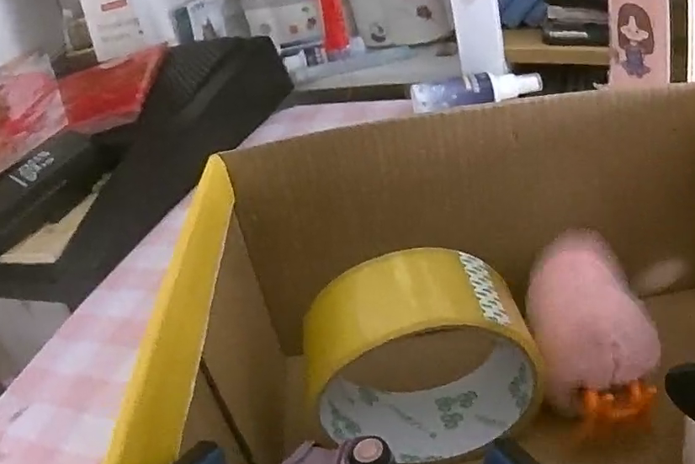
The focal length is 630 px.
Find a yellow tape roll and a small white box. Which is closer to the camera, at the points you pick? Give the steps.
Yellow tape roll: pixel (399, 295), depth ≈ 21.7 cm
Small white box: pixel (114, 25), depth ≈ 73.6 cm
Comparison: 21.7 < 73.6
Closer: yellow tape roll
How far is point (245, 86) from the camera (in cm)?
60.1
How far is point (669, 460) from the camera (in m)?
0.214
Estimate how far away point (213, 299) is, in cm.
21.4
